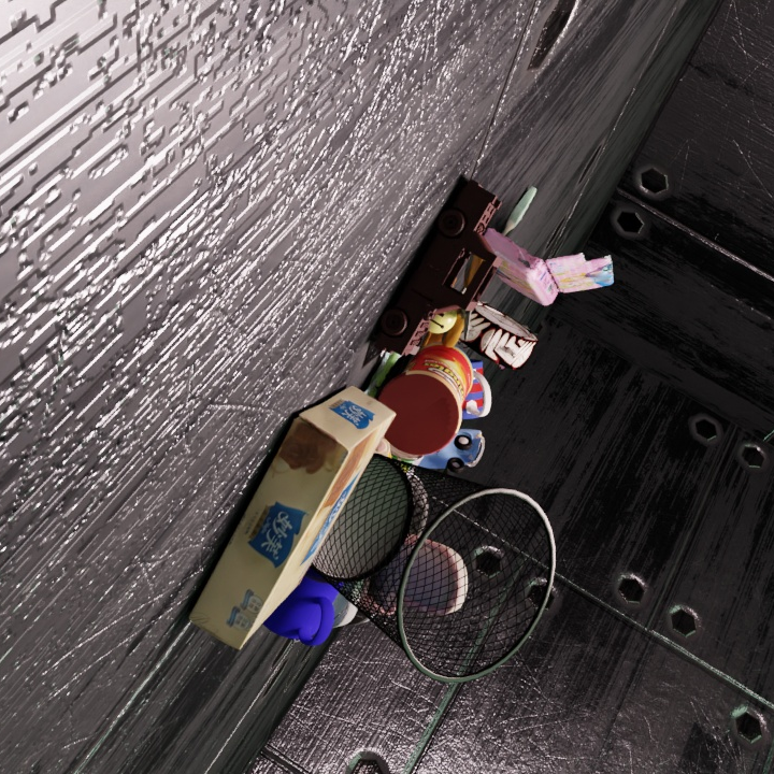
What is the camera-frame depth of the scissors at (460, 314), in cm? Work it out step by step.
Opposite edges: (481, 259), (448, 347)
Physical span across the line of sight ≈ 10.1 cm
Span in pixels = √((481 - 448)² + (347 - 259)²) = 94 px
Focal length ≈ 990 px
Depth = focal length × physical span / span in pixels = 990 × 10.1 / 94 = 106.4 cm
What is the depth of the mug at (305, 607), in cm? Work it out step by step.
Opposite edges: (322, 576), (273, 633)
Physical span across the line of sight ≈ 8.2 cm
Span in pixels = √((322 - 273)² + (633 - 576)²) = 75 px
Depth = focal length × physical span / span in pixels = 990 × 8.2 / 75 = 108.2 cm
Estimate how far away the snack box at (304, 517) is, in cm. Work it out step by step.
Opposite edges: (359, 389), (218, 640)
Physical span across the line of sight ≈ 25.3 cm
Span in pixels = √((359 - 218)² + (640 - 389)²) = 288 px
Depth = focal length × physical span / span in pixels = 990 × 25.3 / 288 = 87.0 cm
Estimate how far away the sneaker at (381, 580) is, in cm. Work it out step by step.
Opposite edges: (411, 466), (357, 621)
Physical span across the line of sight ≈ 23.3 cm
Span in pixels = √((411 - 357)² + (621 - 466)²) = 164 px
Depth = focal length × physical span / span in pixels = 990 × 23.3 / 164 = 140.7 cm
